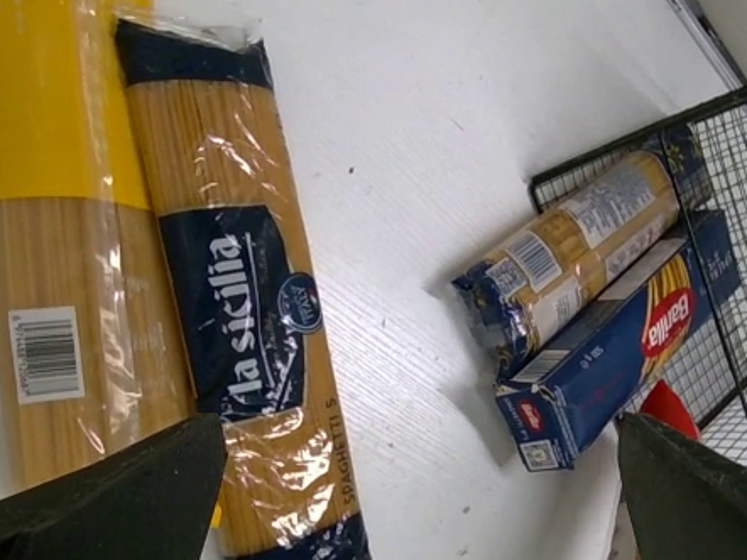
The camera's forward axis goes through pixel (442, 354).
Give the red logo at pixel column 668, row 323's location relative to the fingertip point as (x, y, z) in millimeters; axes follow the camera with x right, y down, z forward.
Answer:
[166, -38, 317]
